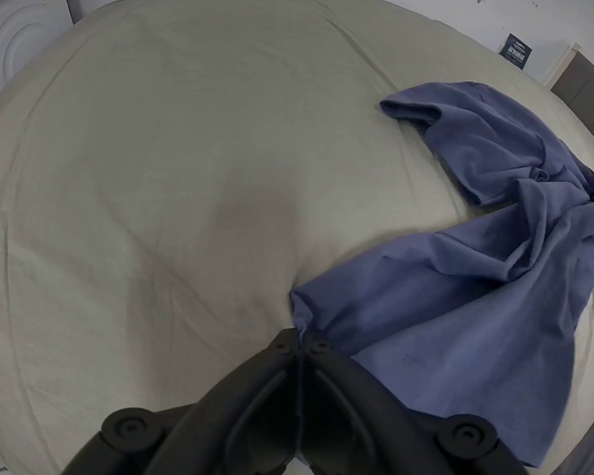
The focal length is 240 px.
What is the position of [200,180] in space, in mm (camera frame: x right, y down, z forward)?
(-59, -34, 137)

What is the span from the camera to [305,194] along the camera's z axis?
0.140 meters

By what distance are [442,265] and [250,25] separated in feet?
1.176

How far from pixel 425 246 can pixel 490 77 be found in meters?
0.486

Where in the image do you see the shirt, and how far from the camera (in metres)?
(449, 302), 0.123 metres

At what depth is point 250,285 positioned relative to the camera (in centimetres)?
11.7

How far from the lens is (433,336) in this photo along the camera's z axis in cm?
10.4

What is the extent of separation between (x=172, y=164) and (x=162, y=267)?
0.069 meters

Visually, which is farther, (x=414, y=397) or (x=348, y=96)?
(x=348, y=96)

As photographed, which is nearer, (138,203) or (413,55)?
(138,203)

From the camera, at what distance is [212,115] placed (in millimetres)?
160

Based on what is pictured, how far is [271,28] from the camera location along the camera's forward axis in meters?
0.241

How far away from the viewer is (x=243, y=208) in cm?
13.3

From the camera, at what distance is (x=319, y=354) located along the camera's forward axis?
0.277 feet

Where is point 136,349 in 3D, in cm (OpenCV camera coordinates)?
(-8.1, 5.7, 9.6)

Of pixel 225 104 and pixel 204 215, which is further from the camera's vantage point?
pixel 225 104

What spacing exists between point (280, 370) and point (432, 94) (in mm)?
252

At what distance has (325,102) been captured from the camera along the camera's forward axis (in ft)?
0.584
